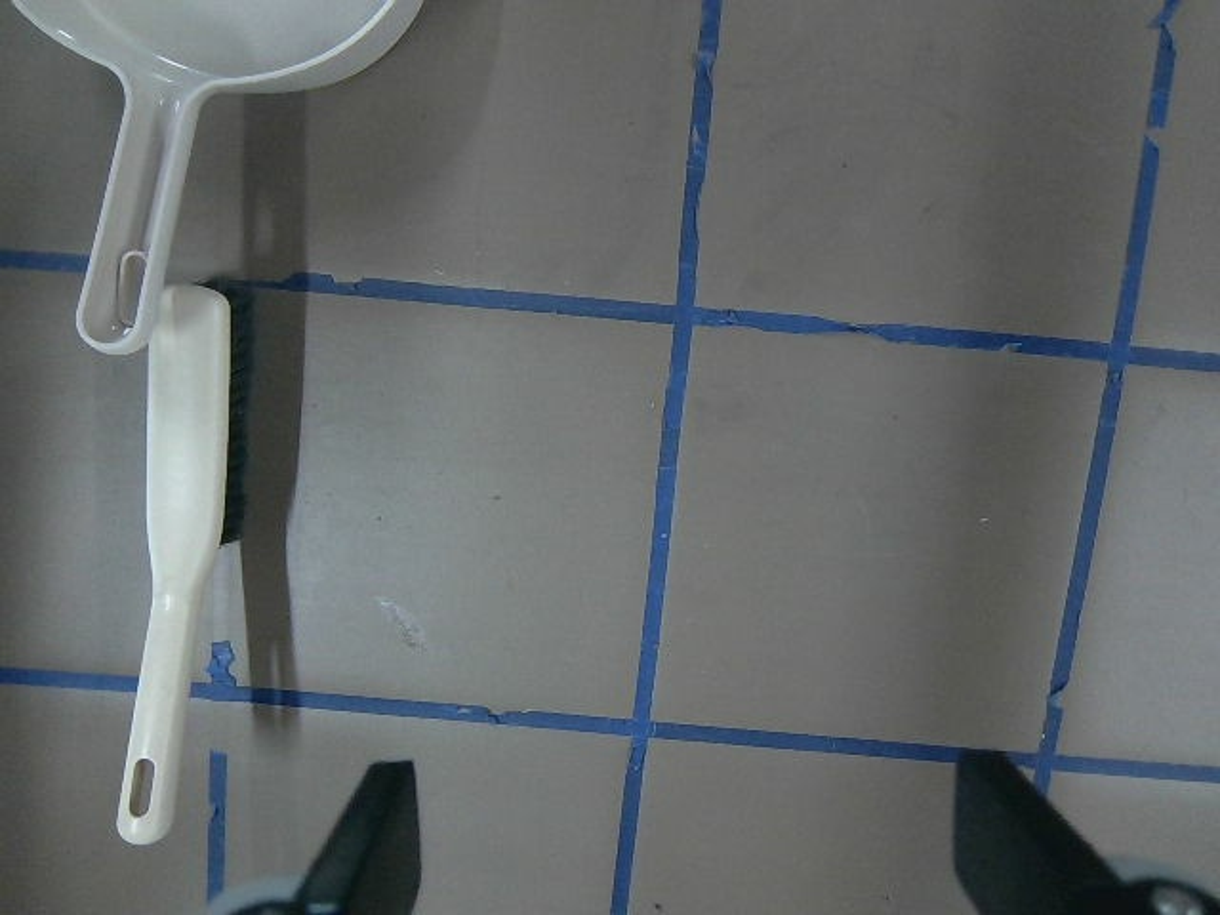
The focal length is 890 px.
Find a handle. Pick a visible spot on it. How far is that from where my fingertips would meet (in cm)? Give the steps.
Where the fingertips would meet: at (679, 776), depth ≈ 16.0 cm
Handle: at (124, 277), depth ≈ 40.2 cm
Ahead = object depth - fingertip depth = 40.2 - 16.0 = 24.2 cm
Right of the fingertips ≈ -23.4 cm
Down from the fingertips ≈ -14.0 cm
Straight-line distance = √(ahead² + right² + down²) = √(24.2² + (-23.4)² + (-14.0)²) = 36.5 cm
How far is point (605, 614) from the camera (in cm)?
50.6
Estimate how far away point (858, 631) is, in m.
0.507
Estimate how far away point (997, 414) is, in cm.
48.7
